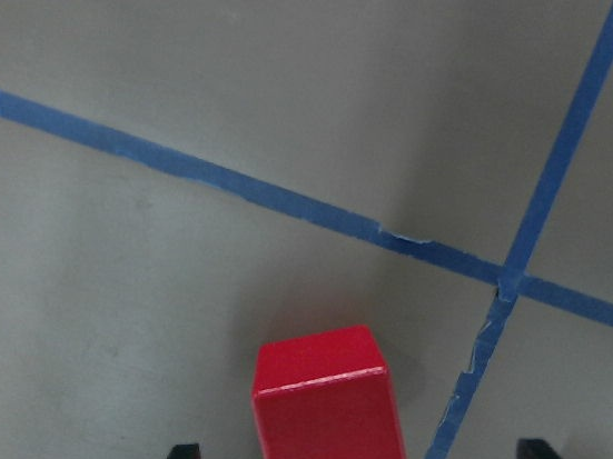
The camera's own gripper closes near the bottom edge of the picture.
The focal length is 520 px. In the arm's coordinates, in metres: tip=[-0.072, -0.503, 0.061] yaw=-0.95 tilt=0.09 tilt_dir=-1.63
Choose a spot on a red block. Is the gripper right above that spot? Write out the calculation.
Red block: pixel (323, 391)
Spot straight below the gripper: (346, 424)
Gap right in the image ≈ -0.008 m
Gap up in the image ≈ 0.012 m
Image right, in the arm's axes = (cos(yaw), sin(yaw)) = (cos(-0.95), sin(-0.95)) = (0.582, -0.813)
Image up, in the arm's axes = (-sin(yaw), cos(yaw)) = (0.813, 0.582)
Move = gap right · image right + gap up · image up = -0.008 · (0.582, -0.813) + 0.012 · (0.813, 0.582) = (0.005, 0.013) m
Target = tip + move = (-0.072, -0.503) + (0.005, 0.013) = (-0.067, -0.490) m
Distance to move = √(0.005² + 0.013²) = 0.014 m
Lined up (within 0.02 m)? 0.014 < 0.02, so yes
